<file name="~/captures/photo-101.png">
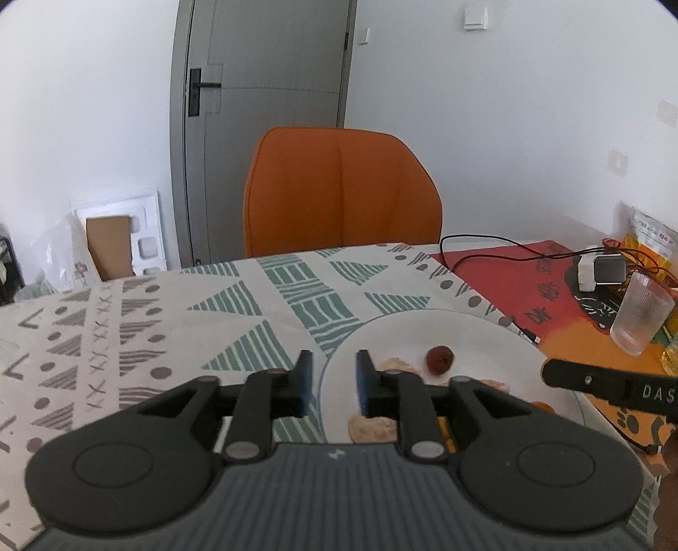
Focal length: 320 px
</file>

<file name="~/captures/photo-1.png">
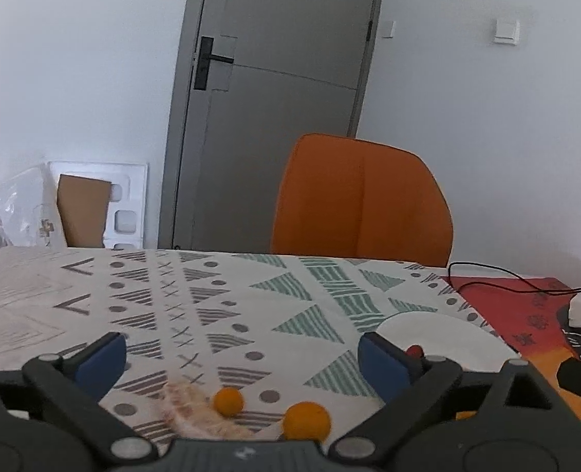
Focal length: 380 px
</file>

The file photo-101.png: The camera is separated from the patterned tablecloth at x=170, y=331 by 10 inches.
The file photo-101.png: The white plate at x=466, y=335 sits 10 inches from the camera.
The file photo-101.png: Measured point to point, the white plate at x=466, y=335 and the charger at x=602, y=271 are 15 inches apart.
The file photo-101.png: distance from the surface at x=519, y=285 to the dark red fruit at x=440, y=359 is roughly 11 inches
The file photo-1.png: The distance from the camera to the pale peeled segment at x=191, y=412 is 10 inches.
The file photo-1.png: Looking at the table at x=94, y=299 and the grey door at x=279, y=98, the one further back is the grey door.
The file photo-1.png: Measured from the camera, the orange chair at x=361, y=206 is 35 inches away.
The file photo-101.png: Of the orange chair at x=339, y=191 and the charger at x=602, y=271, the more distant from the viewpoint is the orange chair.
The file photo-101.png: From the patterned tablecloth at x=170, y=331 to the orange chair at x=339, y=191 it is 20 inches.
